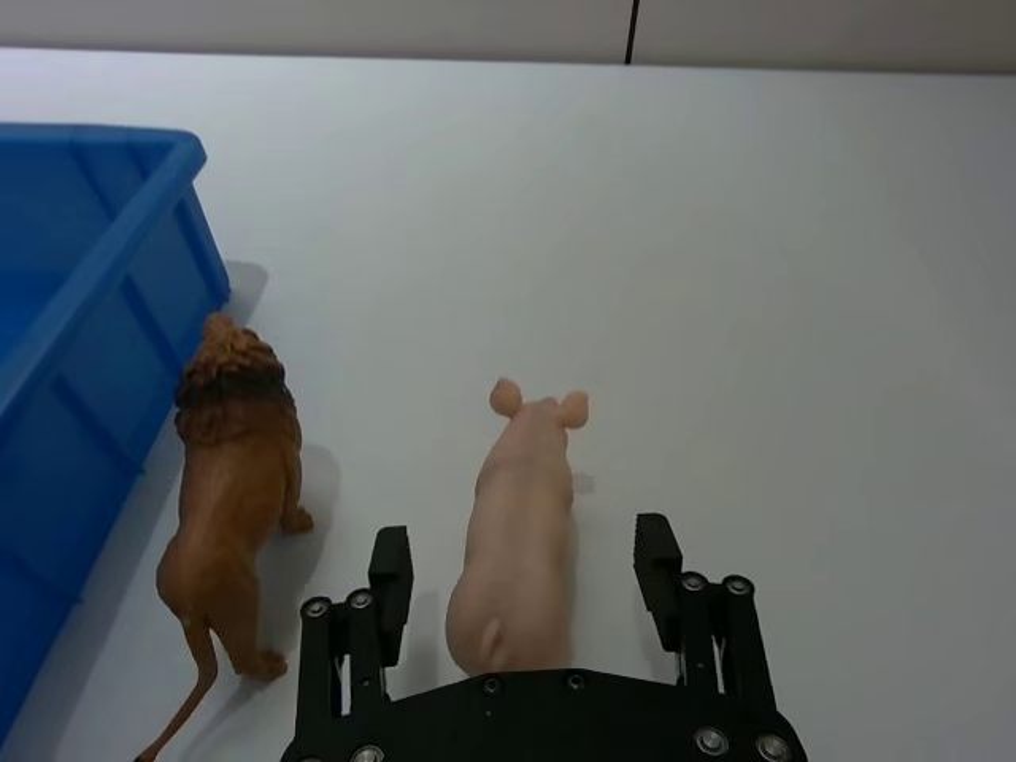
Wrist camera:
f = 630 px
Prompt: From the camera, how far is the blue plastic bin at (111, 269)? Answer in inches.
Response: 7.7 in

